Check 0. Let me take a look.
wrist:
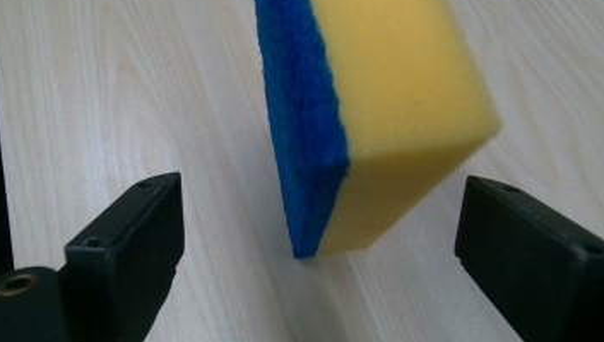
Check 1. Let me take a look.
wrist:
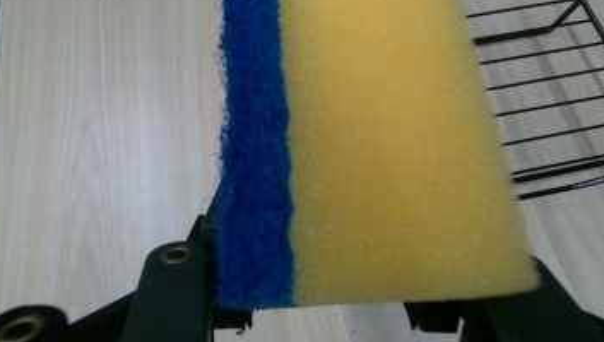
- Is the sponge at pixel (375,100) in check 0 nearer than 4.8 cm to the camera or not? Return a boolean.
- False
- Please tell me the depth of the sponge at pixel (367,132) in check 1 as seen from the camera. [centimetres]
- Its depth is about 6.4 cm.
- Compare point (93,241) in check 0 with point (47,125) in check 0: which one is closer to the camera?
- Point (93,241) in check 0 is closest.
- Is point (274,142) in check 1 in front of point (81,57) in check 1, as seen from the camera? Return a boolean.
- True
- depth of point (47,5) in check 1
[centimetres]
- Its depth is about 28.2 cm.
